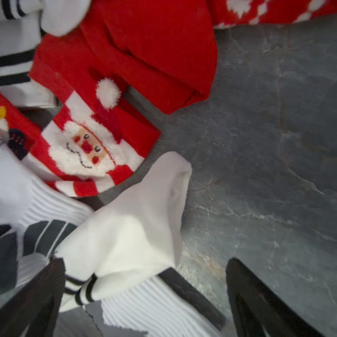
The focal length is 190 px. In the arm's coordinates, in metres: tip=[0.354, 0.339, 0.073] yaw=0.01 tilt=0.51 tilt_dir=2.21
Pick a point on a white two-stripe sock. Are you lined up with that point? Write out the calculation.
White two-stripe sock: at (134, 222)
Spot straight below the gripper: (156, 247)
Offset right in the picture ~ -0.014 m
Offset up in the picture ~ 0.014 m
Picture right, in the arm's axes = (cos(yaw), sin(yaw)) = (cos(0.01), sin(0.01)) = (1.000, 0.010)
Picture up, in the arm's axes = (-sin(yaw), cos(yaw)) = (-0.010, 1.000)
Move = offset right * picture right + offset up * picture up = -0.014 * (1.000, 0.010) + 0.014 * (-0.010, 1.000) = (-0.014, 0.014) m
Goal = tip + move = (0.354, 0.339) + (-0.014, 0.014) = (0.340, 0.353) m
Length of the move = sqrt((-0.014)**2 + 0.014**2) = 0.01980 m
Lined up (within 0.02 m)? 0.01980 < 0.02, so yes
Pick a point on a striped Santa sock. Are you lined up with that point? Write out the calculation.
Striped Santa sock: at (88, 149)
Spot straight below the gripper: (156, 247)
Offset right in the picture ~ -0.061 m
Offset up in the picture ~ 0.059 m
Picture right, in the arm's axes = (cos(yaw), sin(yaw)) = (cos(0.01), sin(0.01)) = (1.000, 0.010)
Picture up, in the arm's axes = (-sin(yaw), cos(yaw)) = (-0.010, 1.000)
Move = offset right * picture right + offset up * picture up = -0.061 * (1.000, 0.010) + 0.059 * (-0.010, 1.000) = (-0.062, 0.058) m
Goal = tip + move = (0.354, 0.339) + (-0.062, 0.058) = (0.292, 0.397) m
Length of the move = sqrt((-0.062)**2 + 0.058**2) = 0.085 m
Lined up (within 0.02 m)? 0.085 >= 0.02, so no
